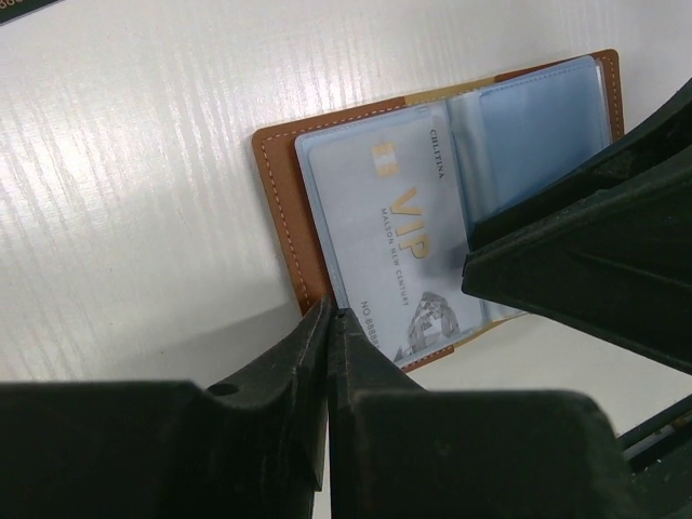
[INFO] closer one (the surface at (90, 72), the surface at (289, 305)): the surface at (90, 72)
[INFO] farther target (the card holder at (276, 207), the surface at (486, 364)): the surface at (486, 364)
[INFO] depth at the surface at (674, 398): 25 cm
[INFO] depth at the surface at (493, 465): 3 cm
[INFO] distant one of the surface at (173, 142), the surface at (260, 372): the surface at (173, 142)
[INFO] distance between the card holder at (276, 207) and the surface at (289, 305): 4 cm
